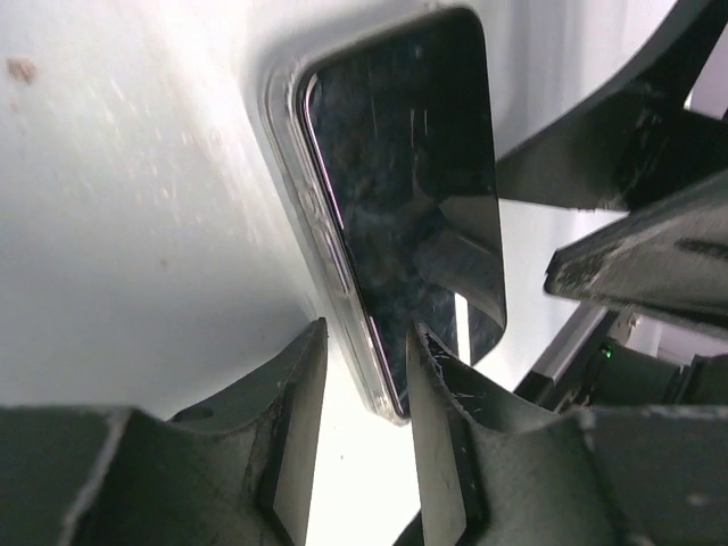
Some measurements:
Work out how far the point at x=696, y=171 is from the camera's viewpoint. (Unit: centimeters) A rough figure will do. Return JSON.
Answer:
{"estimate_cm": 18}
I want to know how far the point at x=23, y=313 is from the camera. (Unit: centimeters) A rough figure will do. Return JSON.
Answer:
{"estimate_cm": 9}
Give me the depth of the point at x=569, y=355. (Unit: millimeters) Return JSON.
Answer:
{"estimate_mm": 362}
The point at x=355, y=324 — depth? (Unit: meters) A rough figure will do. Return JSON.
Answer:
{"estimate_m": 0.16}
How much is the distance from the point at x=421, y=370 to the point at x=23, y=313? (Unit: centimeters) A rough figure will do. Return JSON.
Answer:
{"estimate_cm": 9}
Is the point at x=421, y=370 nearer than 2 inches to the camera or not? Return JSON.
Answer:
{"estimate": false}
